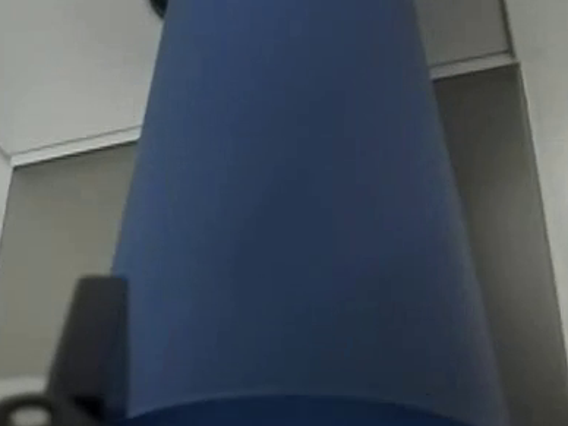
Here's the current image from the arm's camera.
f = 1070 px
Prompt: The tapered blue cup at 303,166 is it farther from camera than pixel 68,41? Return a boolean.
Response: false

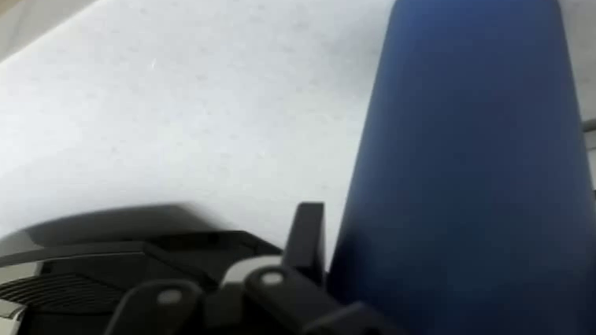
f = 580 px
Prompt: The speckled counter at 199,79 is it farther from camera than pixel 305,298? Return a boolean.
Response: true

